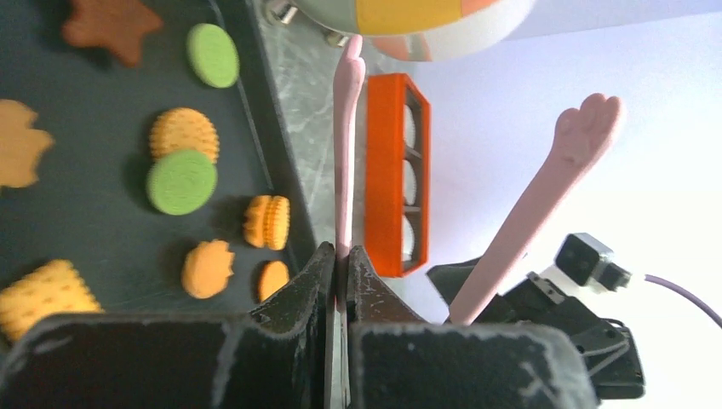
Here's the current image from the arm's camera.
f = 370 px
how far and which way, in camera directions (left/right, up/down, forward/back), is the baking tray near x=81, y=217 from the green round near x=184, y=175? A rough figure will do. Left: 4 cm, down: 3 cm, back: 4 cm.
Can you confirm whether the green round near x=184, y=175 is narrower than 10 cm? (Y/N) Y.
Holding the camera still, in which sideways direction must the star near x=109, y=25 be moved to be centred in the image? Right.
